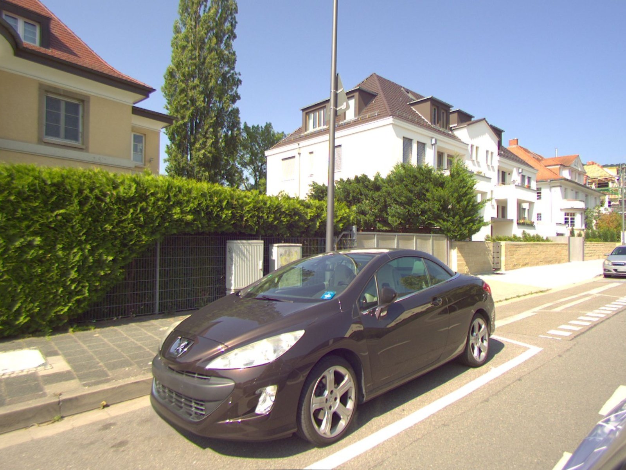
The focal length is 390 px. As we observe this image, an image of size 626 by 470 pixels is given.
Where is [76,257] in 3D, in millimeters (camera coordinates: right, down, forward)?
(-3621, 324, 5814)

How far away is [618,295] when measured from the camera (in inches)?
431

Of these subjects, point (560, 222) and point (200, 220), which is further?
point (560, 222)

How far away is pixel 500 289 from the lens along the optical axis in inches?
473

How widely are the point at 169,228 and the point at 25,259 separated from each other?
222 centimetres

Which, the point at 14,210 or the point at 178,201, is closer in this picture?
the point at 14,210

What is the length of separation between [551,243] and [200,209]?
21.6 meters

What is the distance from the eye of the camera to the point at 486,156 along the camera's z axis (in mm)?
30354

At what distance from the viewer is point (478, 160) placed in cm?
2939

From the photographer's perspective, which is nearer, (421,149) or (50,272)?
(50,272)

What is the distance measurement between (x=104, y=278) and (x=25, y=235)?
1.26 meters

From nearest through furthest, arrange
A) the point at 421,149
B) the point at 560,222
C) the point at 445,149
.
the point at 421,149, the point at 445,149, the point at 560,222

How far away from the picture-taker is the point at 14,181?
17.8 ft

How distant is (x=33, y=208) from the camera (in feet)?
18.1

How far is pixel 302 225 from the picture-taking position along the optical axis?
963cm

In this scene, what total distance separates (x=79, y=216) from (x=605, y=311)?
33.3ft

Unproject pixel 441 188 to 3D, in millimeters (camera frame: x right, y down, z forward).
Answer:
(4630, -1629, 14205)

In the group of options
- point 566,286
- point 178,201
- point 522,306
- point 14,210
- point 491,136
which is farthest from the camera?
point 491,136

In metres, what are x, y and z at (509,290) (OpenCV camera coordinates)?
(5.95, 1.61, 12.03)

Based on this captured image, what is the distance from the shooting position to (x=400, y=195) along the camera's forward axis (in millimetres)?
15569

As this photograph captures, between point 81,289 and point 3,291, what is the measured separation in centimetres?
98

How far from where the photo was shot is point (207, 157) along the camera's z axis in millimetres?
41078

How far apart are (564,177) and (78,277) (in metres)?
51.7
